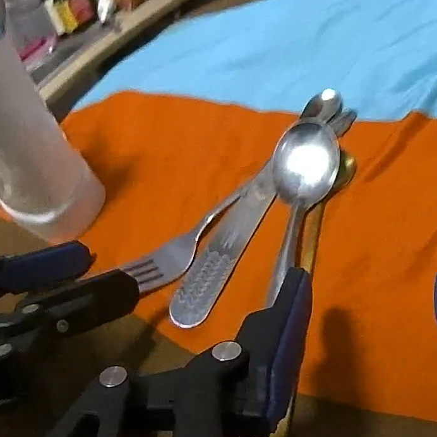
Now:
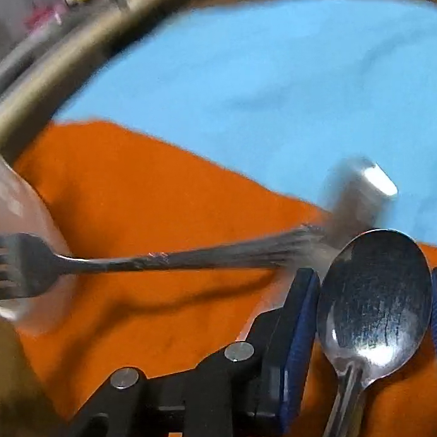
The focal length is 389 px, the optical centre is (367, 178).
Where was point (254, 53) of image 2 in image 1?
[239, 35]
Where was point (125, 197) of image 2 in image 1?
[146, 134]
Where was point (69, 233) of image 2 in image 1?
[98, 166]
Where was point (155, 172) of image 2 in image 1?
[169, 114]
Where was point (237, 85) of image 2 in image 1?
[228, 55]
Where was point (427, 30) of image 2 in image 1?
[363, 4]
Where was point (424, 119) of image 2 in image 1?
[360, 54]
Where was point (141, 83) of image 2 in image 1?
[150, 67]
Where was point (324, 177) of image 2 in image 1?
[293, 96]
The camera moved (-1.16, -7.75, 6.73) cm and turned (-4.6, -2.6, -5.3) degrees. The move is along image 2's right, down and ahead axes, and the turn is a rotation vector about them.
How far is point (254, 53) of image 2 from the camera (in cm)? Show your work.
Match in image 1: (239, 35)
Lens distortion: too large to triangulate
Depth by eye: about 23.7 cm
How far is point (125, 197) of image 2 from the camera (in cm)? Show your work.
Match in image 1: (146, 134)
Lens distortion: too large to triangulate
Depth by eye: about 18.5 cm
